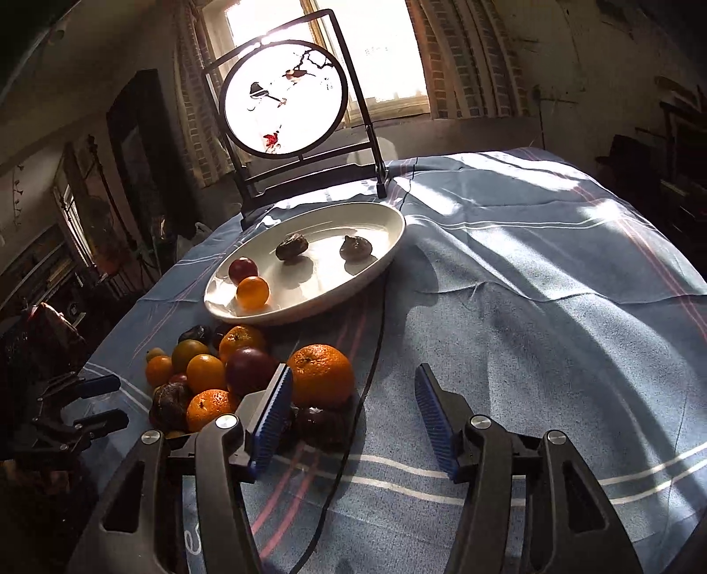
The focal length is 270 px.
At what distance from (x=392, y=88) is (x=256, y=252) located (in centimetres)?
111.0

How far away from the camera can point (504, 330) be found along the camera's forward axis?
17.2 cm

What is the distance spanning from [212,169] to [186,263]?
35.65 inches

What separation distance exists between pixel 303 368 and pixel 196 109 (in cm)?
152.6

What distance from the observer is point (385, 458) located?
0.127 metres

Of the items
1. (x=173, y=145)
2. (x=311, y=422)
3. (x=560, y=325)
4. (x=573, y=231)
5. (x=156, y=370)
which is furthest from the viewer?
(x=173, y=145)

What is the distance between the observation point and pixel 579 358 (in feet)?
0.430

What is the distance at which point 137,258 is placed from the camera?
1.736 meters

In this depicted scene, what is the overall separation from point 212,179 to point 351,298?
1.287 meters

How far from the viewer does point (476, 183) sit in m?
0.445

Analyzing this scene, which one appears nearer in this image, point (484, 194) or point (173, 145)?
point (484, 194)

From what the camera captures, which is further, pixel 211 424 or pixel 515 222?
pixel 515 222

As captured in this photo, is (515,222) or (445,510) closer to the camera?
(445,510)

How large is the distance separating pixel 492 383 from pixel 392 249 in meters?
0.148

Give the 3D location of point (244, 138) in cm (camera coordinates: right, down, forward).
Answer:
(-26.3, -38.2, 52.0)

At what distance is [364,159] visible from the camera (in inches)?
46.51

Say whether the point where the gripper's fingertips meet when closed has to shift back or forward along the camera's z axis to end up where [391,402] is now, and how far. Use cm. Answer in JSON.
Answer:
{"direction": "forward", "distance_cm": 3.0}

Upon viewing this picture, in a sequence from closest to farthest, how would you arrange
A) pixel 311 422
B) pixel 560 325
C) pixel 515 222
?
pixel 311 422 < pixel 560 325 < pixel 515 222

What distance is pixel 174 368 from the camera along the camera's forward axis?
0.216 m

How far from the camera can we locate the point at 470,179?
0.471 meters

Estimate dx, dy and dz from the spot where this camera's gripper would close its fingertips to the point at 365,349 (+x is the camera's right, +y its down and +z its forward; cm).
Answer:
(0.6, 0.1, 7.7)

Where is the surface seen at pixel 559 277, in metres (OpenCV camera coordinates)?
(0.185, -0.021, 0.196)

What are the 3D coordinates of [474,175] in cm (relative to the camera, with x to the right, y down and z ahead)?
(24.9, -26.3, 49.0)

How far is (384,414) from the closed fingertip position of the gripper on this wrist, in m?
0.043

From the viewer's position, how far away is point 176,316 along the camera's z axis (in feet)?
1.140

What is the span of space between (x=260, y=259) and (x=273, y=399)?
327 mm

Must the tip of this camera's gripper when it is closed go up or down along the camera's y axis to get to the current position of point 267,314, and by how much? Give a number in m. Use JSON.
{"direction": "up", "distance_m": 0.025}
